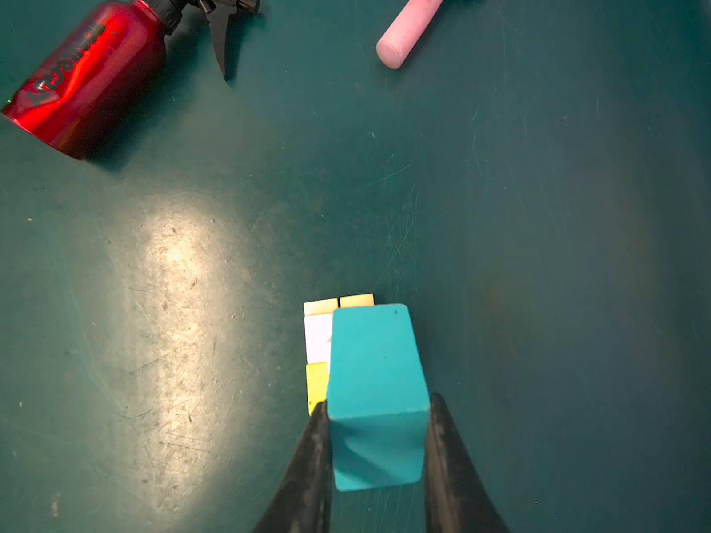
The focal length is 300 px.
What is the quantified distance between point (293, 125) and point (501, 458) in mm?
294

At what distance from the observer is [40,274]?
0.236 m

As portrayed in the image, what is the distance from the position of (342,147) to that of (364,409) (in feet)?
0.685

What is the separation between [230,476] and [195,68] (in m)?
0.303

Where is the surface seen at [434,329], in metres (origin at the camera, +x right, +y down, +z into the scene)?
(0.063, 0.045, 0.236)

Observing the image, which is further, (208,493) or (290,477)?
(208,493)

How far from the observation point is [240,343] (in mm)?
233

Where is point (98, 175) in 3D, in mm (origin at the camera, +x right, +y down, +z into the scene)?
(-205, -69, 243)

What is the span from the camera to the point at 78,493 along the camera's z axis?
224 mm

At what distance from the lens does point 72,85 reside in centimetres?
20.5

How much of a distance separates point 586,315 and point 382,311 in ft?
0.699

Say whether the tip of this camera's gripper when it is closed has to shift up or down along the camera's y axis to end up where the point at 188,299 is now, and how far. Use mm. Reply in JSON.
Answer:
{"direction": "up", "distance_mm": 21}

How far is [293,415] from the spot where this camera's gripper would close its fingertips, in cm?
15.2

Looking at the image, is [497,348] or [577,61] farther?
[577,61]

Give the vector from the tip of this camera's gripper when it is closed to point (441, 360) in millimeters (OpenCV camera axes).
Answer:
(65, 23, 136)

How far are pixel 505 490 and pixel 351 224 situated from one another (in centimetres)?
21.7

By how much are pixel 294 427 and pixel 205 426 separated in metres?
0.063

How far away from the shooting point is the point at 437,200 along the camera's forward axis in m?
0.245

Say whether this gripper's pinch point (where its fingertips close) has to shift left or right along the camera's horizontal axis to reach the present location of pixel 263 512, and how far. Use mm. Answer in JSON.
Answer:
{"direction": "left", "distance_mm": 21}

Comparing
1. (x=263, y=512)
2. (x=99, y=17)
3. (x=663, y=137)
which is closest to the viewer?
(x=263, y=512)

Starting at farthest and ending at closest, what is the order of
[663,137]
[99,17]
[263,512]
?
[663,137], [99,17], [263,512]

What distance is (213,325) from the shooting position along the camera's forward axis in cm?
23.4

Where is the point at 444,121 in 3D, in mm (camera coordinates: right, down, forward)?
(78, -119, 250)

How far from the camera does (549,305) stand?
0.238 metres

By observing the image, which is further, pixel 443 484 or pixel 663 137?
pixel 663 137

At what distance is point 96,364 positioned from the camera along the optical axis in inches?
9.10

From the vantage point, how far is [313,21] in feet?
0.842
